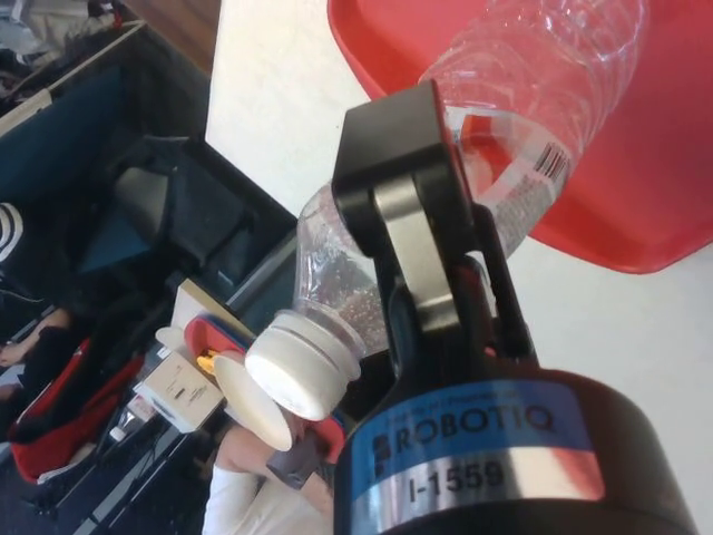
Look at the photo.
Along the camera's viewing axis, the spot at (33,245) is 6.0 ft out.
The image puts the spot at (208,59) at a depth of 1.9 ft.
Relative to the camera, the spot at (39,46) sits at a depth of 6.3 ft.
